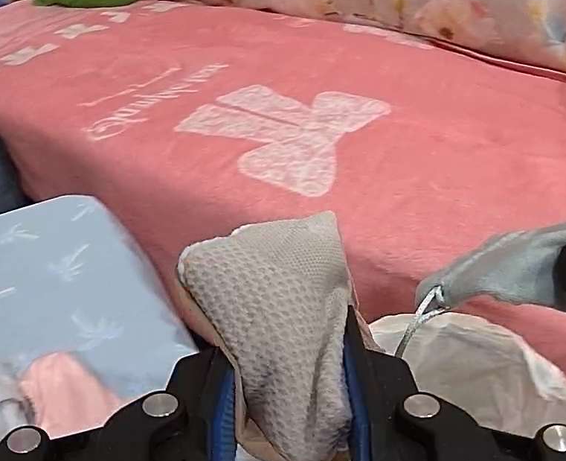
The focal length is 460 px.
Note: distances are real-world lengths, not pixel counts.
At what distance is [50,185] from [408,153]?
515 millimetres

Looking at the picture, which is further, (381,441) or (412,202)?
(412,202)

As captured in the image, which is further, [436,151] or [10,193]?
[10,193]

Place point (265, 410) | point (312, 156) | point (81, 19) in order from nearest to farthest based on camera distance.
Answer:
point (265, 410)
point (312, 156)
point (81, 19)

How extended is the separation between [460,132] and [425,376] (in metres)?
0.355

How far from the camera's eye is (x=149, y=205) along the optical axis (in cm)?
51.5

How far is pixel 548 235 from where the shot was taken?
0.143 metres

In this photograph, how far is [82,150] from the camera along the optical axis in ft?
1.758

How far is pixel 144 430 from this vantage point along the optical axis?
0.072 meters

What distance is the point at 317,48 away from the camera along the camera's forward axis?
2.662ft

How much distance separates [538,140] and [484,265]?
558 mm

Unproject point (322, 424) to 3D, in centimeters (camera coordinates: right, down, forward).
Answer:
(0.8, 4.2, 9.3)

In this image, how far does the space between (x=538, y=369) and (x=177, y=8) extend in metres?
1.065

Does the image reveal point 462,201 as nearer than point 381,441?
No

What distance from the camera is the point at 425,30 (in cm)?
90.3

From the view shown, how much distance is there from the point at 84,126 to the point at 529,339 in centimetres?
57.3

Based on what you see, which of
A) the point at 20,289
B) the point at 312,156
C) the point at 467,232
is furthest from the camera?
the point at 312,156

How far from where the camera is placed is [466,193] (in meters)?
0.493

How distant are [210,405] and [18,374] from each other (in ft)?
1.066

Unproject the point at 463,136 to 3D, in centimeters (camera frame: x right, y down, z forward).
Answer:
(25.2, -12.9, 59.3)

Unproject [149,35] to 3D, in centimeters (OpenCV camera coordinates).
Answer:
(-27.0, -38.6, 82.9)

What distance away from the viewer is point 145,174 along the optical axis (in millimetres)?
499

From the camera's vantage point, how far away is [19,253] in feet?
1.394
